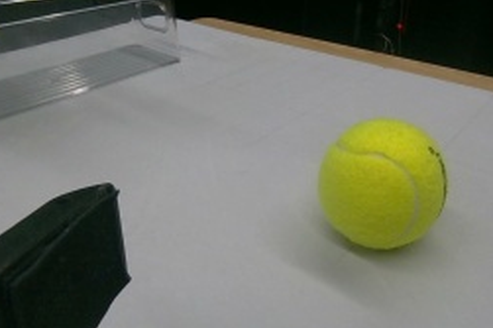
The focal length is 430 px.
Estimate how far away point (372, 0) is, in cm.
177.0
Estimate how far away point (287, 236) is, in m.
0.238
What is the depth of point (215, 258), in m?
0.223
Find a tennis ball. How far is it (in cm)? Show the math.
Location: (382, 169)
Edges: (383, 118), (383, 248)
Size in the image = 248 − 118 = 130 px
Actual size ≈ 6.3 cm
Depth = focal length × actual size ÷ size in the image = 430 × 6.3 ÷ 130 = 20.8 cm
